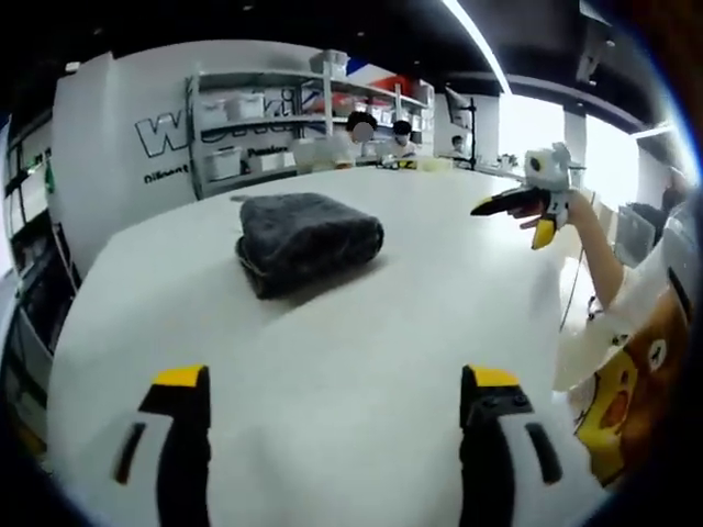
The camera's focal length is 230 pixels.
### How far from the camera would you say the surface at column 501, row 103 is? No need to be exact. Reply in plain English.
Estimated at 145 inches.

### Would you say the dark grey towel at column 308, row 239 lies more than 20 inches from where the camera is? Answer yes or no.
no

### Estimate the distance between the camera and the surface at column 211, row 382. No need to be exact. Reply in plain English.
It's about 6 inches away.

